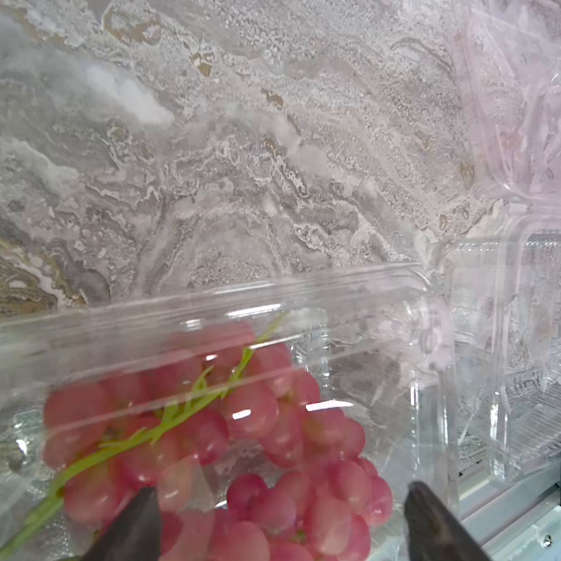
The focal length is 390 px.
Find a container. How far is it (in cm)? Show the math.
Location: (551, 287)
Opposite edges: (550, 463), (558, 7)
Span in the image = √((558 − 550)² + (463 − 7)²) = 456 px
Actual span ≈ 32.8 cm
Depth = focal length × actual span / span in the image = 390 × 32.8 / 456 = 28.1 cm
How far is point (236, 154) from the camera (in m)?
0.176
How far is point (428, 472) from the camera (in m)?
0.257
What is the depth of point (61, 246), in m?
0.148
